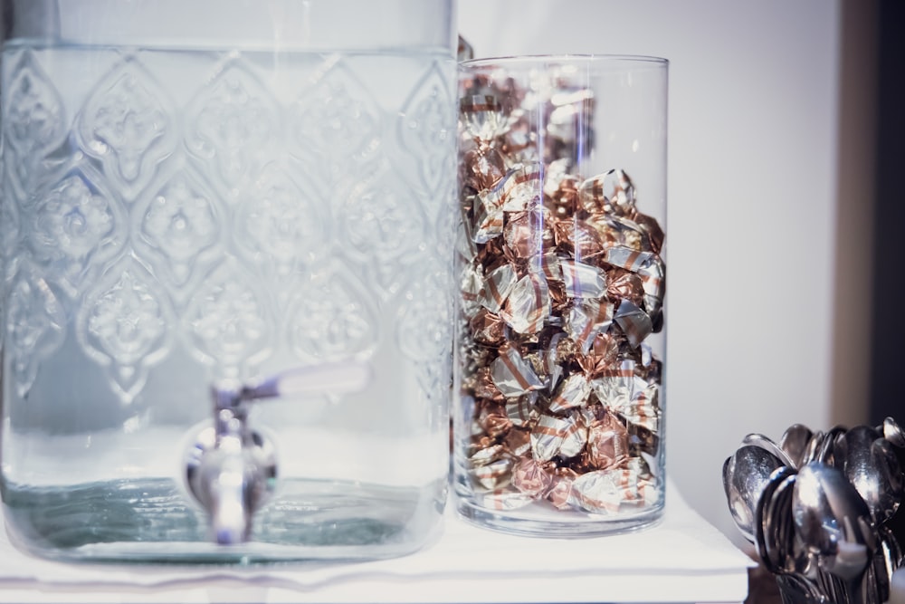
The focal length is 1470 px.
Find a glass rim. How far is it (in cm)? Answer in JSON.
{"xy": [564, 61], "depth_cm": 78.3}
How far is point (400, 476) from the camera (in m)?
0.752
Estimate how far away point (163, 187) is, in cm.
73.3
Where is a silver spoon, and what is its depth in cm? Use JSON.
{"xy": [747, 484], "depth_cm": 81.0}
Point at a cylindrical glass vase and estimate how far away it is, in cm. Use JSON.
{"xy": [562, 295], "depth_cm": 76.9}
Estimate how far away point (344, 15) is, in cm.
73.4
